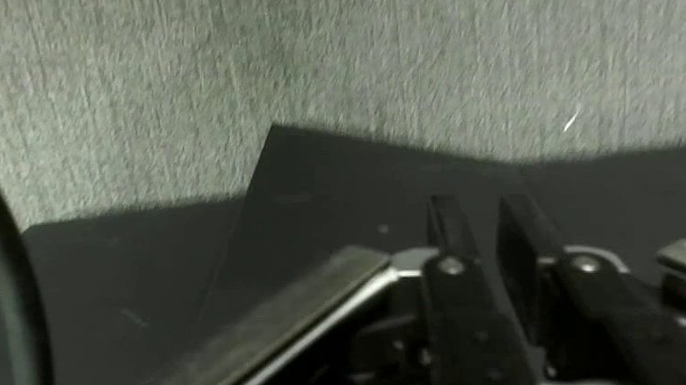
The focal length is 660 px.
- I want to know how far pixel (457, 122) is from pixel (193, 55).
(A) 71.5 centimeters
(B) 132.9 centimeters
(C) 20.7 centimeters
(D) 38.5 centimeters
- (D)
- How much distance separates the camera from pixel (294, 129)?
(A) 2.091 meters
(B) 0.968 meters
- (B)
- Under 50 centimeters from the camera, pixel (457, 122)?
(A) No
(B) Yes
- (A)
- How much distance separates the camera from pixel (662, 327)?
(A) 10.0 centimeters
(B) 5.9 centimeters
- (A)
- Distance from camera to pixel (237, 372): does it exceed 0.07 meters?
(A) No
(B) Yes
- (B)
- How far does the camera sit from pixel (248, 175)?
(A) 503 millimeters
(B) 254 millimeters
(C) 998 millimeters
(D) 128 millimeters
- (C)
